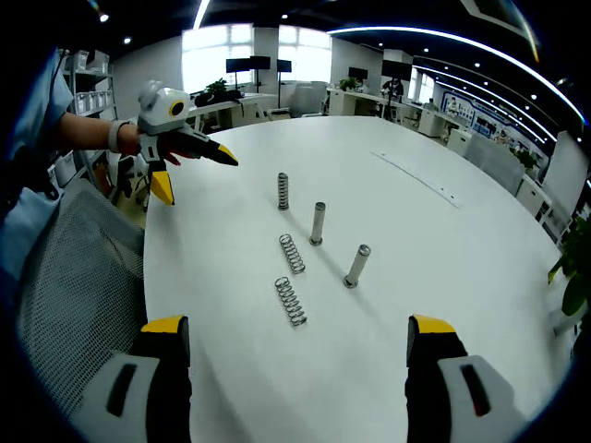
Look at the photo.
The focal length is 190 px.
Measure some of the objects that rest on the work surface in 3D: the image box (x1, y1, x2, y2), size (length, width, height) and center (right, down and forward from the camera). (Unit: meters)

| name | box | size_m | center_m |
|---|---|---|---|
| metal pin | [344, 245, 371, 288] | [0.014, 0.010, 0.058] | [0.062, 0.048, 0.187] |
| metal pin | [309, 202, 326, 246] | [0.015, 0.009, 0.058] | [0.027, 0.006, 0.233] |

